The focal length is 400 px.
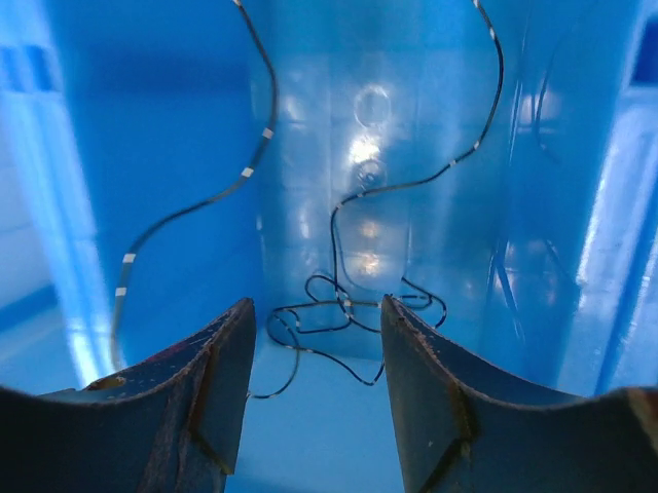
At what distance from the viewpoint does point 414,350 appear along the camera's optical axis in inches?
3.67

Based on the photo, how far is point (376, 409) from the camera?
0.693 feet

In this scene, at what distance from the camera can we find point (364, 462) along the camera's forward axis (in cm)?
18.3

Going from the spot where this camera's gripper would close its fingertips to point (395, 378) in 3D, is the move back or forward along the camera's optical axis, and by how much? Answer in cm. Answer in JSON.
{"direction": "back", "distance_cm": 3.6}

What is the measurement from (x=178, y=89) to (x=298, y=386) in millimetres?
162

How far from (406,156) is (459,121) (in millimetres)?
28

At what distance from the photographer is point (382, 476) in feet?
0.578

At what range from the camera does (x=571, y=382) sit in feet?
0.312

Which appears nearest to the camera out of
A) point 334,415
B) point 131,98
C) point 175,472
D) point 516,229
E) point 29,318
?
point 175,472

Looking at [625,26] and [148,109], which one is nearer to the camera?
[625,26]

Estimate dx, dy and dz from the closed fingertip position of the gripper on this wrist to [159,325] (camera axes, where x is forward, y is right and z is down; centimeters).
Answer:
(0.7, -6.2, 0.9)

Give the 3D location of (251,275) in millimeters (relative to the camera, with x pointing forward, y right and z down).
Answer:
(224, -43, 14)

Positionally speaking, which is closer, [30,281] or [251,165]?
[251,165]

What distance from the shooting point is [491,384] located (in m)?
0.072

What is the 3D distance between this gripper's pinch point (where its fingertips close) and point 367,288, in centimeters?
8.0

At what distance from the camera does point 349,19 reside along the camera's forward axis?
7.06 inches

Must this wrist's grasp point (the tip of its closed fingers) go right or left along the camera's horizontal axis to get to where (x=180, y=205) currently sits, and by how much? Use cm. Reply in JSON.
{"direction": "left", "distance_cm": 5.5}

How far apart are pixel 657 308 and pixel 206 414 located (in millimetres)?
96

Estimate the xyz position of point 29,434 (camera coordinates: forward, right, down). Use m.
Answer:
(0.036, -0.027, 0.017)

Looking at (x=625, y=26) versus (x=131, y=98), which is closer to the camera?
(x=625, y=26)

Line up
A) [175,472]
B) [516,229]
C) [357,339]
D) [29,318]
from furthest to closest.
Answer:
[29,318], [357,339], [516,229], [175,472]

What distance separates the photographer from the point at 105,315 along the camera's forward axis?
5.30 inches

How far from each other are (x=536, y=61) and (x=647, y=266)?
0.106 meters

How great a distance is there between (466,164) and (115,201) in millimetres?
147

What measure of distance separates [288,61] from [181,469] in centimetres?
18.0

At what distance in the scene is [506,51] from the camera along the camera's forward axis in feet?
0.546

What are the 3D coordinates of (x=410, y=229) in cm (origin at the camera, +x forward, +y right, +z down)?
(20.6, 4.2, -1.0)
